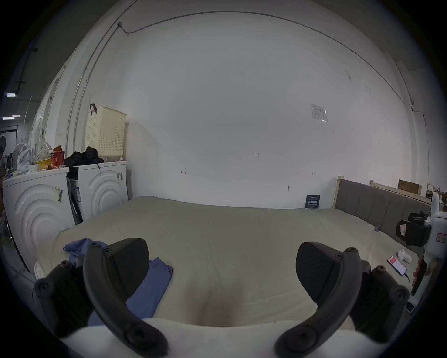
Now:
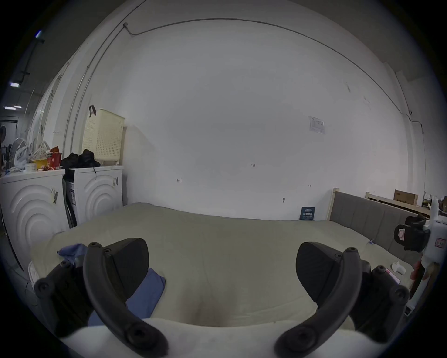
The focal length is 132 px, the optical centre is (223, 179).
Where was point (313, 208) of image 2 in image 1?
[318, 196]
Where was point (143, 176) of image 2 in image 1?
[147, 170]
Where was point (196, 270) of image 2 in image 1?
[203, 258]
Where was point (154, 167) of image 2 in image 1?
[157, 160]
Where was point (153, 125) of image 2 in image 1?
[155, 119]
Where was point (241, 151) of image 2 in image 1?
[244, 140]
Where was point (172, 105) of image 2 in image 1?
[173, 98]
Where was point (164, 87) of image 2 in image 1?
[164, 81]
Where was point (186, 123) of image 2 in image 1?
[188, 115]
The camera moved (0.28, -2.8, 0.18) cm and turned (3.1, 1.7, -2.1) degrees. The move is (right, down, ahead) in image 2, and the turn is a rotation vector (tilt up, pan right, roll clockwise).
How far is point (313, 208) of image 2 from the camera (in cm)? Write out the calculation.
In image 1: (318, 196)
Lens distortion: too large to triangulate
Depth by eye: about 114.7 cm
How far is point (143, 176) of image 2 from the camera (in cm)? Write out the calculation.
In image 1: (147, 170)
Lens distortion: too large to triangulate
Depth by eye: about 115.9 cm
